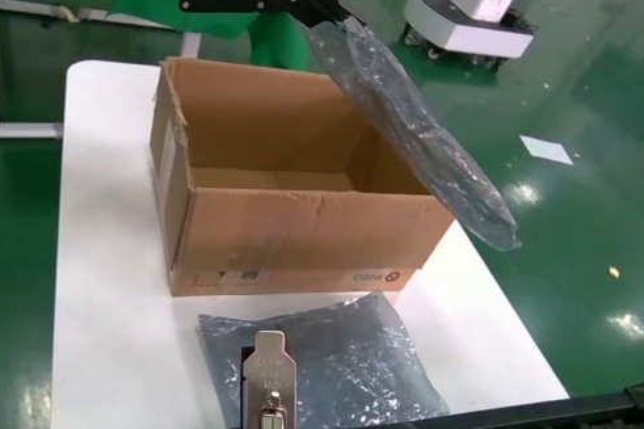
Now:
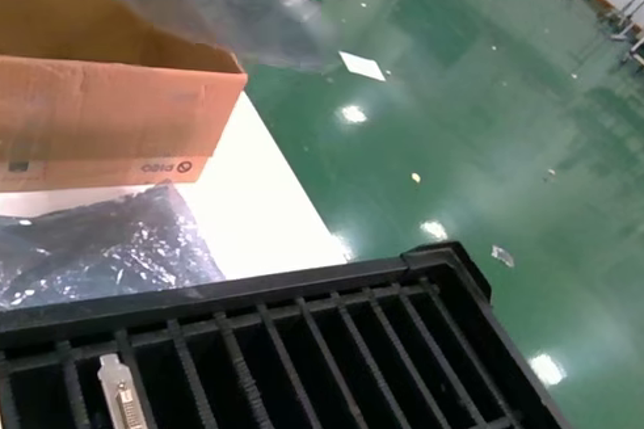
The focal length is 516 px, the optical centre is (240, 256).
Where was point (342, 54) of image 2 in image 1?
[523, 138]
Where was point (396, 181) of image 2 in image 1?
[590, 275]
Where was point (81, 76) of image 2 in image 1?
[319, 203]
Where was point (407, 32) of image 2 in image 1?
[598, 111]
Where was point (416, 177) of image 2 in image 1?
[614, 272]
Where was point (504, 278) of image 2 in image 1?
out of view
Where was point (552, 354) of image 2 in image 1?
out of view
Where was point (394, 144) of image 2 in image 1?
[585, 234]
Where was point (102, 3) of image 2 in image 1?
[320, 124]
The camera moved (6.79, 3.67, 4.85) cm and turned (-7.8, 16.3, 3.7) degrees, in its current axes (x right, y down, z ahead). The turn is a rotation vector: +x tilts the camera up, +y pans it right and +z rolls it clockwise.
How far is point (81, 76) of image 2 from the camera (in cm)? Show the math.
Same point in image 1: (319, 203)
Lens distortion: small
Without the rotation = (319, 203) rotated by (7.8, -16.3, -3.7) degrees = (165, 130)
Shift in x = 165 - 81 = 84 px
Pixels from centre = 165 - 240 = -75 px
Depth = (focal length * move right - pixels from centre * move ahead) / shift = (516 * 6.79 - (-75) * 4.85) / 84 = (3503.64 - (-363.75)) / 84 = 3867.39 / 84 = 46.0 cm
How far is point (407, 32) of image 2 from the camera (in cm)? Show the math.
Same point in image 1: (598, 111)
Lens distortion: small
Without the rotation = (598, 111) rotated by (7.8, -16.3, -3.7) degrees = (412, 41)
Shift in y = 41 - 32 = 9 px, too small to triangulate
Depth by eye ~ 341.3 cm
